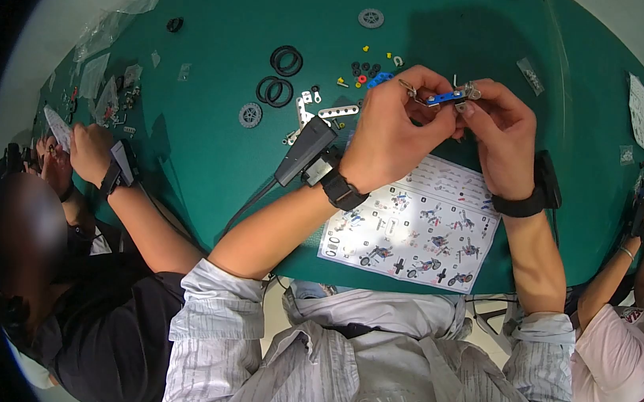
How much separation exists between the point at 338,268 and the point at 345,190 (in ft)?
0.496

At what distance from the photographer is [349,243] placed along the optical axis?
1.030 ft

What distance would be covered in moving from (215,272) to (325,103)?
0.245 metres

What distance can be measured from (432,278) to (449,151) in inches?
6.83

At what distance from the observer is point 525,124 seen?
165 millimetres

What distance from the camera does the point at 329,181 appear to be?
22.4cm

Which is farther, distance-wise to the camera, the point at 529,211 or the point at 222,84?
the point at 222,84

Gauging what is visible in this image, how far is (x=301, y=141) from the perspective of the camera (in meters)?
0.219

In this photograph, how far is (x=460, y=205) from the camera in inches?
10.97

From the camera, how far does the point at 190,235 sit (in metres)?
0.358

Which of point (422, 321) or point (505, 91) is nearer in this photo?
point (505, 91)

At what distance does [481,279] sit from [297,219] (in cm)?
27.3

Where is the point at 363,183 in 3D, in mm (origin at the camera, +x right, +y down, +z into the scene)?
(38, -16, 221)

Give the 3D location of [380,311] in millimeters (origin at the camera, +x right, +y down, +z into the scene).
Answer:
(98, 194, 390)

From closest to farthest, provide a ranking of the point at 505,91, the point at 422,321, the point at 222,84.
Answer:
the point at 505,91, the point at 222,84, the point at 422,321

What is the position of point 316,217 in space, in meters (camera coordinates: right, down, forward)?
(-0.006, 0.017, 0.251)

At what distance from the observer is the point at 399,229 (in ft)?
0.970

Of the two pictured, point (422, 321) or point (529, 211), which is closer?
point (529, 211)

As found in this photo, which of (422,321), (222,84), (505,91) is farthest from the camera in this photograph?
(422,321)

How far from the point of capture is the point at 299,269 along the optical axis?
1.133ft

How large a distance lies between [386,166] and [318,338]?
0.271 metres

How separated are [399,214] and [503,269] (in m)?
0.194

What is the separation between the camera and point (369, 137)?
0.667 ft
